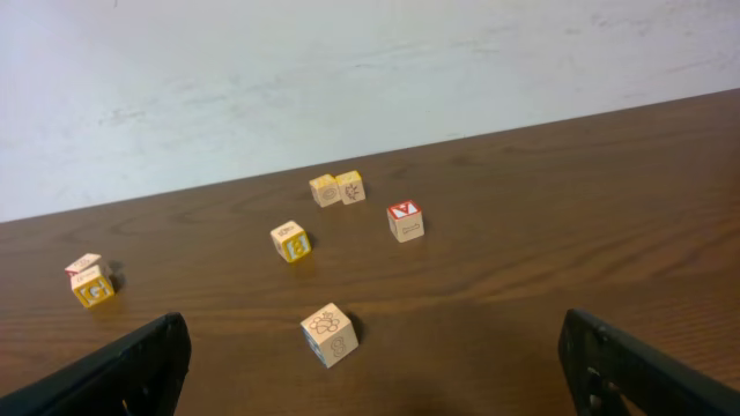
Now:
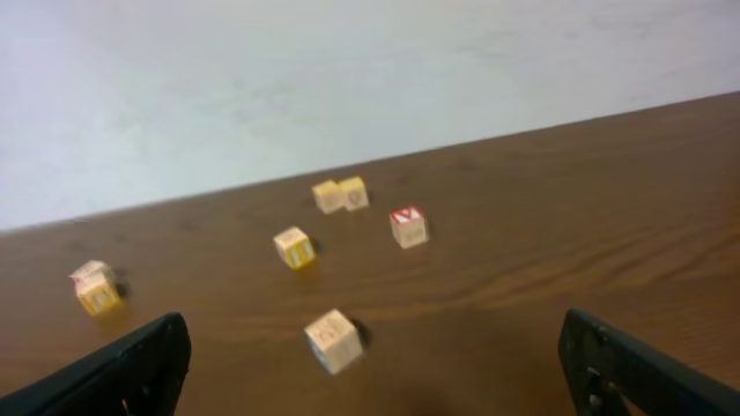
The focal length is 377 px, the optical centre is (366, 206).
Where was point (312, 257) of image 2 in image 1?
[308, 250]
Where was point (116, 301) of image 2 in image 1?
[110, 293]
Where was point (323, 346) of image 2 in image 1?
[318, 339]
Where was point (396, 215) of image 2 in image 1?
[393, 210]
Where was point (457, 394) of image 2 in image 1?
[452, 387]
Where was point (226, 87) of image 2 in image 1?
[222, 79]
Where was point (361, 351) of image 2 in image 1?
[357, 345]
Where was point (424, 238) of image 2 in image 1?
[421, 233]
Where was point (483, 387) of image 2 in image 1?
[479, 381]
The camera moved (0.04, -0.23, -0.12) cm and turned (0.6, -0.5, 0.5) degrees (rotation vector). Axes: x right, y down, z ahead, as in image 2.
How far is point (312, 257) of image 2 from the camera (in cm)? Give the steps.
Same point in image 1: (308, 250)
Lens distortion: small
With the camera's turn undone = (308, 250) rotated by (-0.6, 0.5, -0.5) degrees = (312, 254)
Parallax in y = 254 - 257 = -3 px, too small to triangulate
Estimated depth: about 41.5 cm
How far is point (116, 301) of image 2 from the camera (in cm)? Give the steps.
Same point in image 1: (110, 293)
Lens distortion: small
With the camera's turn undone = (110, 293) rotated by (-0.6, 0.5, -0.5) degrees = (115, 299)
Parallax in y = 299 - 301 = -2 px, too small to triangulate
Estimated depth: about 42.3 cm
